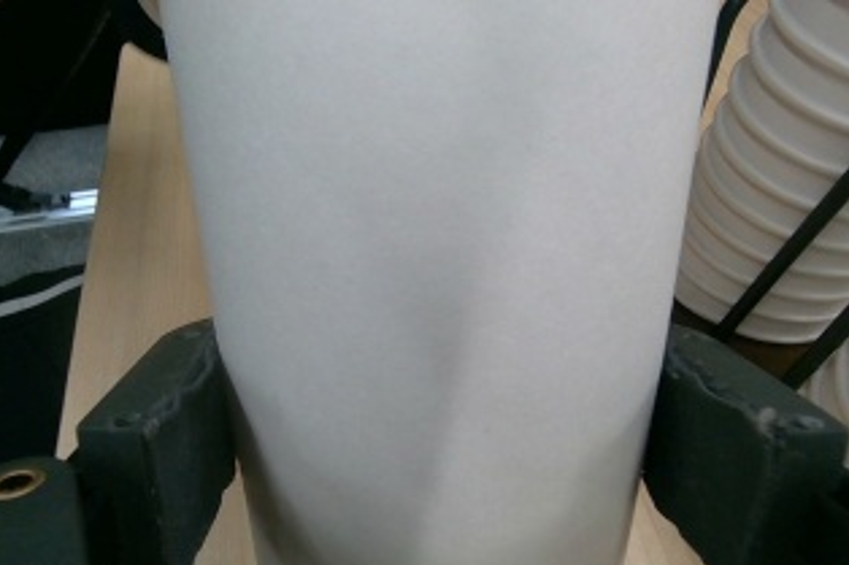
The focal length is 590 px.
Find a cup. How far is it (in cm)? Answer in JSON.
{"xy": [433, 271], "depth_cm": 5.9}
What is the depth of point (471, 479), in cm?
6.9
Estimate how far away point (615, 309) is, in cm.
6.5
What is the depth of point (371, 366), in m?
0.07
